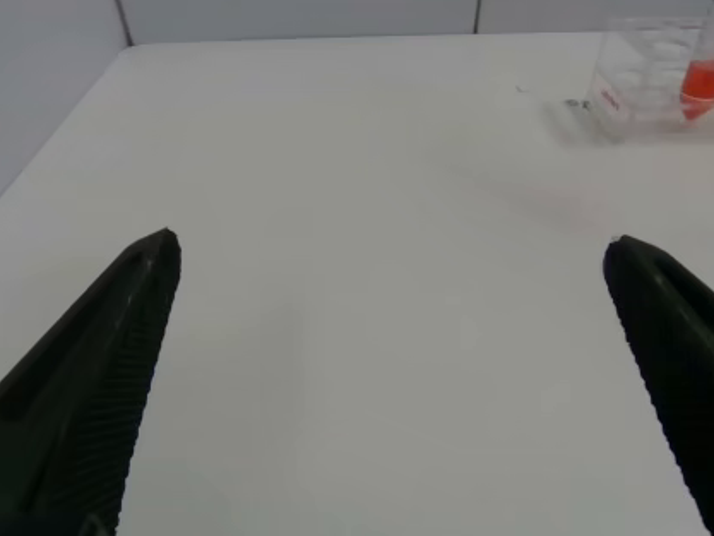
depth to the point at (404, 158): 0.42 metres
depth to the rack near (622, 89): 0.46 metres
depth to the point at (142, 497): 0.23 metres
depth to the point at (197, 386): 0.27 metres
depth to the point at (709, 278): 0.32 metres
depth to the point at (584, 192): 0.38 metres
